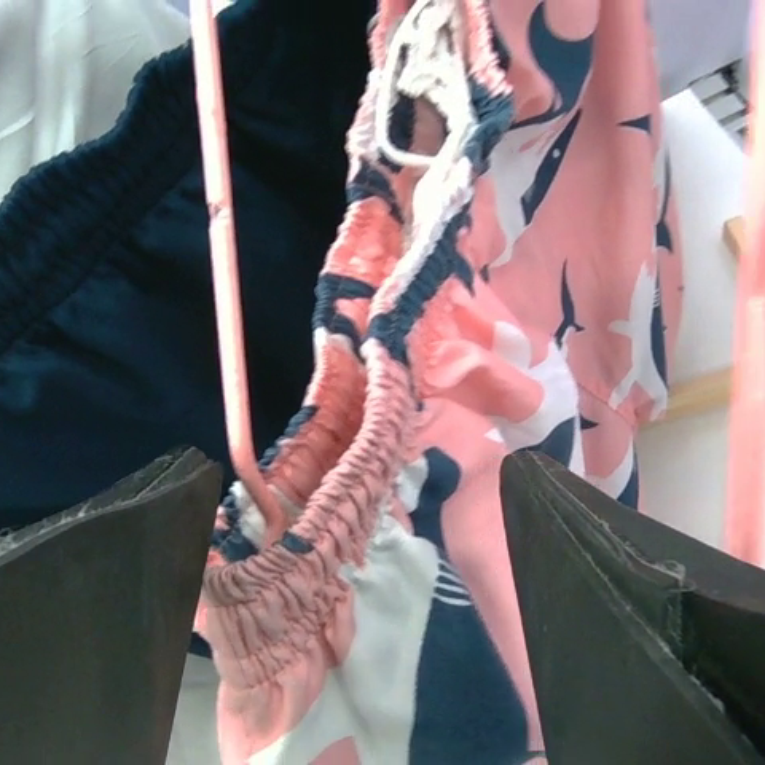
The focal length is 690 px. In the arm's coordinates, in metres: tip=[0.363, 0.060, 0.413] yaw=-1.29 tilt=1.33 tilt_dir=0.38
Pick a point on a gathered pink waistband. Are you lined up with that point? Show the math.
Gathered pink waistband: pixel (327, 478)
Going straight down, the gripper lands at: (560, 630)
Error right in the image ≈ -0.014 m
Error up in the image ≈ 0.002 m
Image right, in the arm's axes = (cos(yaw), sin(yaw)) = (cos(-1.29), sin(-1.29)) = (0.277, -0.961)
Image up, in the arm's axes = (-sin(yaw), cos(yaw)) = (0.961, 0.277)
Move = error right × image right + error up × image up = -0.014 × (0.277, -0.961) + 0.002 × (0.961, 0.277) = (-0.002, 0.014) m
Goal = tip + move = (0.363, 0.060) + (-0.002, 0.014) = (0.361, 0.074) m
Length of the move = √((-0.002)² + 0.014²) = 0.014 m
Lined up (within 0.02 m)? 0.014 < 0.02, so yes
